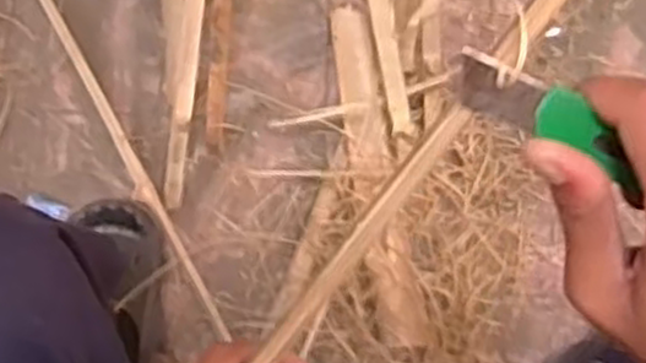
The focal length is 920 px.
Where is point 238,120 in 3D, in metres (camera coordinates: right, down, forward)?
(-0.100, -0.072, 1.079)

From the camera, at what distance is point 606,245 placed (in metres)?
0.33

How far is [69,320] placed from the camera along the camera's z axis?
19.86 inches

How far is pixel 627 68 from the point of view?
1116mm

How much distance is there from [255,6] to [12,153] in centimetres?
33.7

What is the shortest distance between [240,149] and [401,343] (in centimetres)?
28.8

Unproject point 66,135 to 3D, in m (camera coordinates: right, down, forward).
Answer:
(-0.303, -0.055, 1.076)

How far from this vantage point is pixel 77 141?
1074 millimetres

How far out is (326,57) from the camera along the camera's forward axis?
3.522 ft

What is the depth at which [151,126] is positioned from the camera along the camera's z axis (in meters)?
1.07

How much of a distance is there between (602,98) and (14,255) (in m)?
0.33

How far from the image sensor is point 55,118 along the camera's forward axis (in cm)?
108.2

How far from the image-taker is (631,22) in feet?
3.68

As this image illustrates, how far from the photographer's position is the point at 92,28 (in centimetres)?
111.6

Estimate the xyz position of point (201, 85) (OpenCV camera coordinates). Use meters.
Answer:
(-0.137, -0.109, 1.028)
